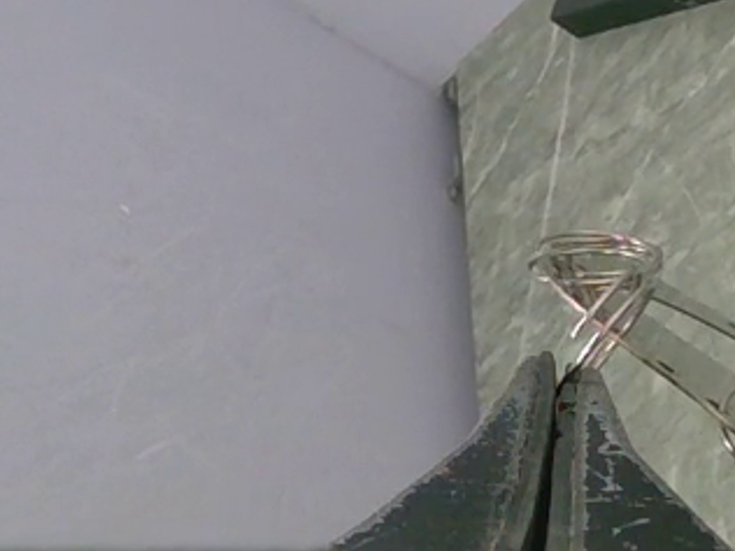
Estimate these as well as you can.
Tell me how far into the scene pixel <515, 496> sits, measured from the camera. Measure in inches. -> approximately 3.7 inches
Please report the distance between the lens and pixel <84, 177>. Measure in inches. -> approximately 21.7 inches
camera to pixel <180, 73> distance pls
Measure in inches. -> approximately 25.0 inches
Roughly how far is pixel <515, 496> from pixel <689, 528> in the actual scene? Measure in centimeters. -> approximately 1.8 centimeters
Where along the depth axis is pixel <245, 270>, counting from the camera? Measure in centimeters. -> approximately 57.8 centimeters
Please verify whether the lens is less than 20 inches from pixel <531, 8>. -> no
